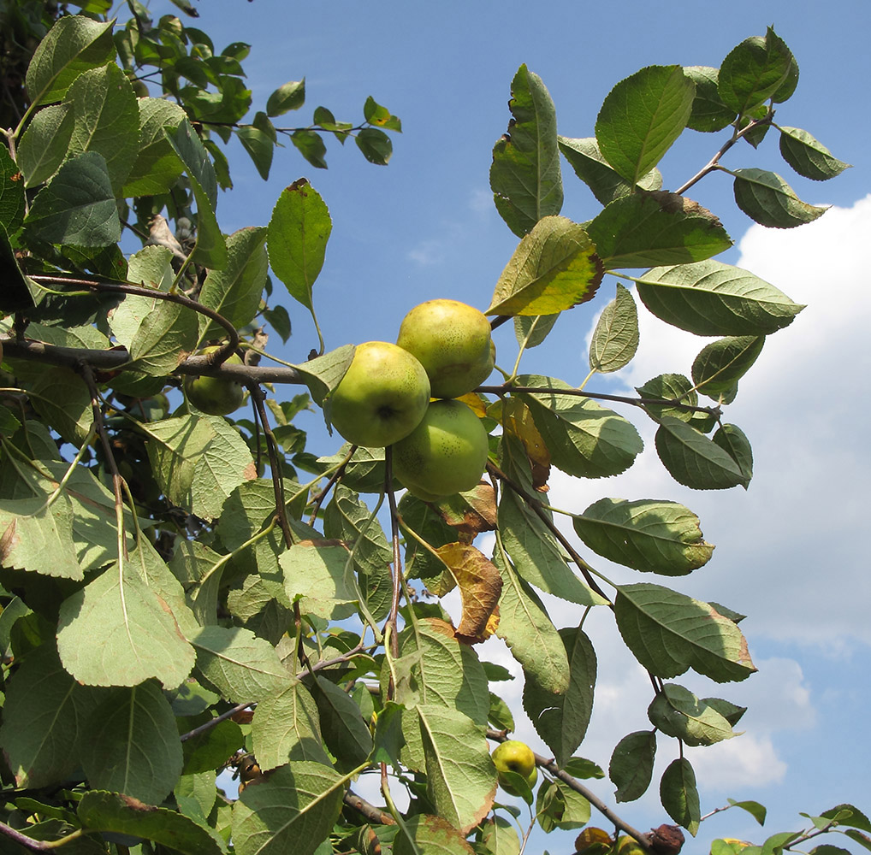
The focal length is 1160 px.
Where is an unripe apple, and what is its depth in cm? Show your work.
Pixel: (380, 395)
Edge pixels: (353, 444), (405, 350)
Size in the image = √((405 - 353)² + (444 - 350)²) = 107 px
Physical size ≈ 5.3 cm
Depth = focal length × physical size / size in the image = 1160 × 5.3 / 107 = 57.5 cm
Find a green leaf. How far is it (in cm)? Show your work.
Pixel: (528, 156)
Edge pixels: (521, 237), (531, 72)
Size in the image = √((531 - 521)² + (237 - 72)²) = 165 px
Physical size ≈ 9.0 cm
Depth = focal length × physical size / size in the image = 1160 × 9.0 / 165 = 63.3 cm
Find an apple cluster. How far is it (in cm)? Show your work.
Pixel: (411, 392)
Edge pixels: (411, 492), (432, 299)
Size in the image = √((432 - 411)² + (492 - 299)²) = 194 px
Physical size ≈ 9.9 cm
Depth = focal length × physical size / size in the image = 1160 × 9.9 / 194 = 59.2 cm
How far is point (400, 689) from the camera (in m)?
0.510
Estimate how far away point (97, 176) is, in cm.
55.9
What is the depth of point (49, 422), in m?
0.632
